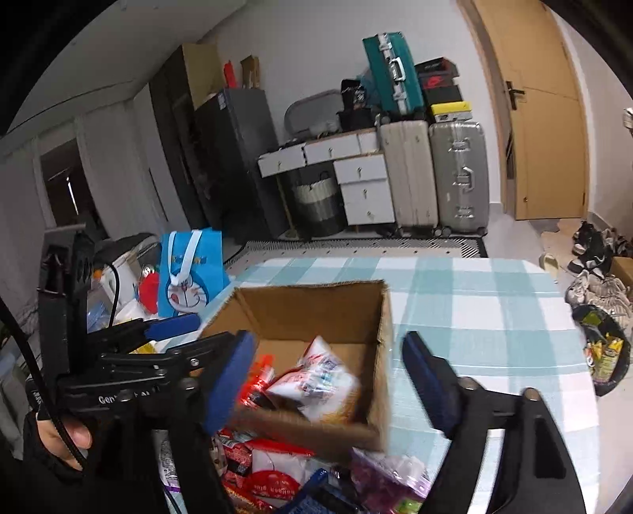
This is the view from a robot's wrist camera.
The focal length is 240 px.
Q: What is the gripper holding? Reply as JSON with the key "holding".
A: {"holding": null}
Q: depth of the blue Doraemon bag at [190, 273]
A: 0.595 m
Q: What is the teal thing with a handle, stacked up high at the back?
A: It is a suitcase.
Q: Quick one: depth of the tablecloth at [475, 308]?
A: 0.337 m
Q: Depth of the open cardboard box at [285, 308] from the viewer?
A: 0.322 m
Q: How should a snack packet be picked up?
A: Grip it gently by an edge or seam so the packet doesn't burst and its contents aren't crushed.
